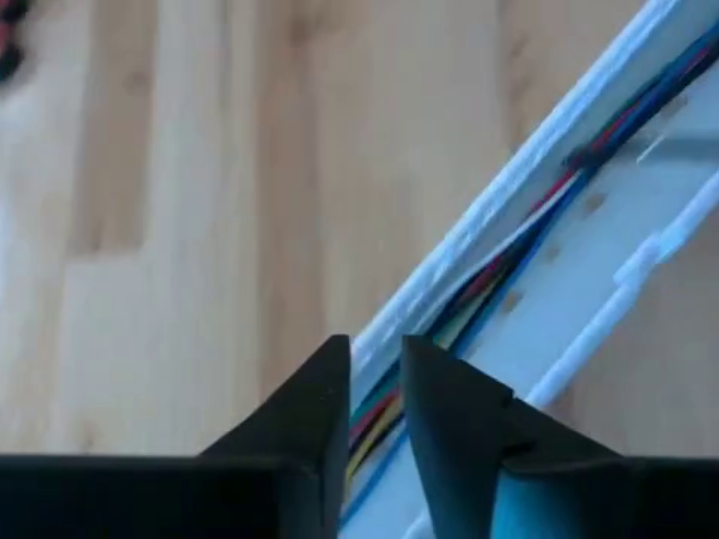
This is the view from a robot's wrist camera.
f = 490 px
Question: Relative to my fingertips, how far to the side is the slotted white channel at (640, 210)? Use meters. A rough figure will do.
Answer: 0.11 meters to the right

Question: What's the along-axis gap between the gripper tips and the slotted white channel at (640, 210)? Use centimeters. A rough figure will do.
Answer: 9 centimeters

